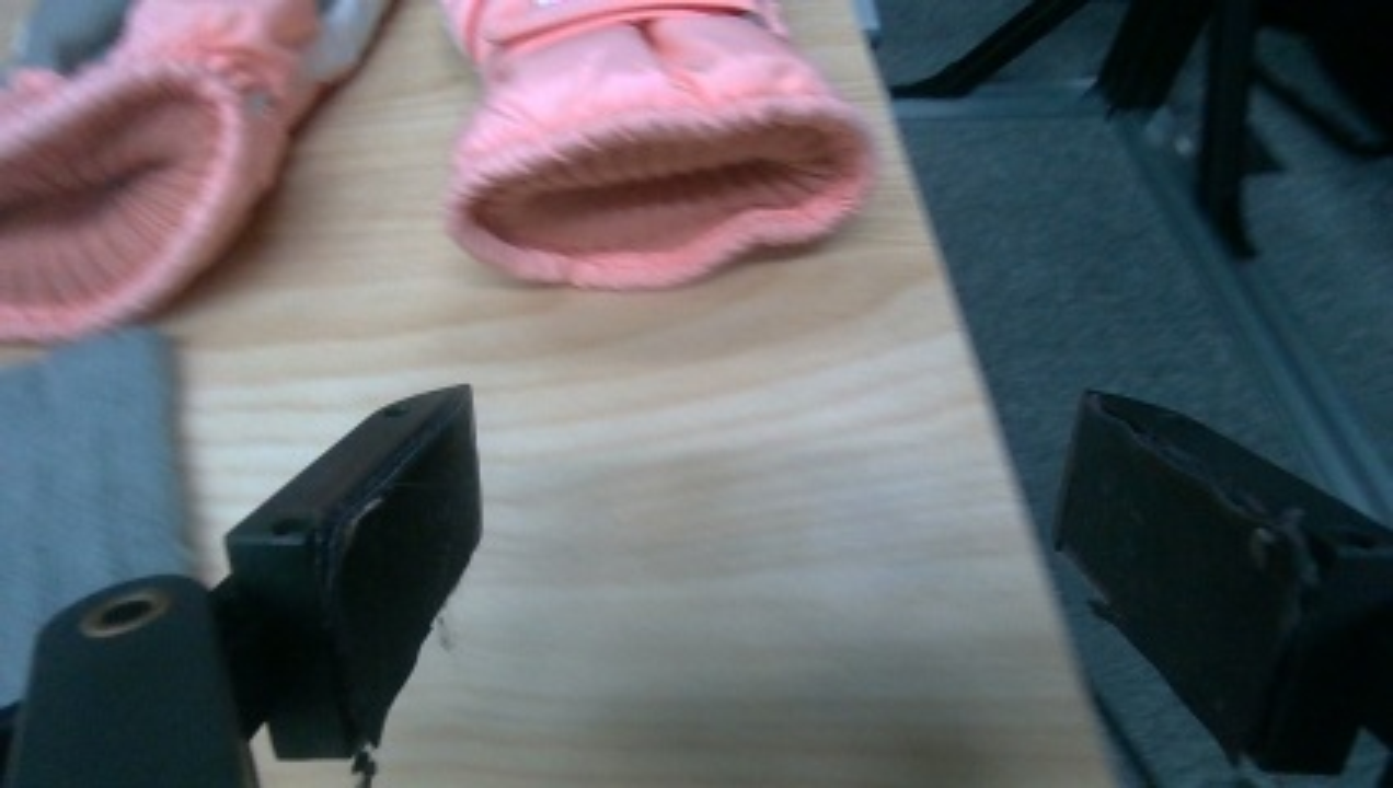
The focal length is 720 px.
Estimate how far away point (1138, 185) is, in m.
1.07
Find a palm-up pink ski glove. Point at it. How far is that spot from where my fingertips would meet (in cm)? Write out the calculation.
Where the fingertips would meet: pixel (751, 435), depth ≈ 11.2 cm
Palm-up pink ski glove: pixel (665, 146), depth ≈ 14.9 cm
Ahead = object depth − fingertip depth = 14.9 − 11.2 = 3.7 cm
Right of the fingertips ≈ -1.5 cm
Down from the fingertips ≈ -5.8 cm
Distance = √(ahead² + right² + down²) = √(3.7² + (-1.5)² + (-5.8)²) = 7.0 cm
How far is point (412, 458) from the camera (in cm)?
7.8
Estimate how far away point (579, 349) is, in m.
0.17
